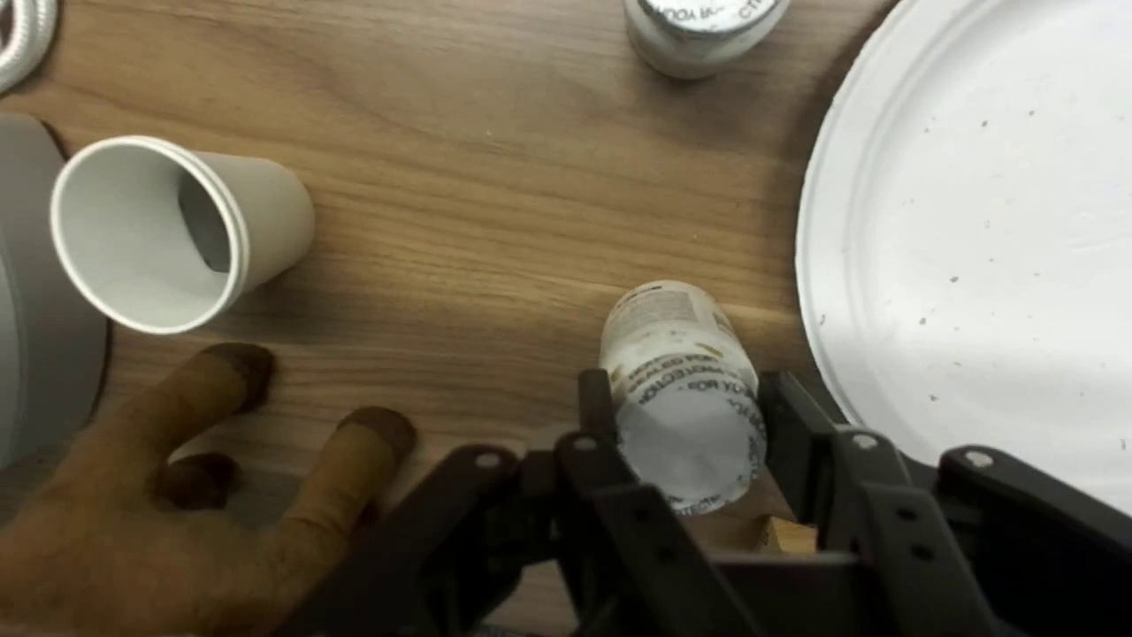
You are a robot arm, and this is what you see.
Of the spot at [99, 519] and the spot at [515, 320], the spot at [515, 320] is lower.
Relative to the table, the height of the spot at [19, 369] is 4.7 cm.
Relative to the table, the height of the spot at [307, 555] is 8.4 cm.
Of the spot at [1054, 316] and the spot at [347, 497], the spot at [347, 497] is higher.
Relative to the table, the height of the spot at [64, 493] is 9.8 cm.
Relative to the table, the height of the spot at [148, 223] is 3.8 cm.
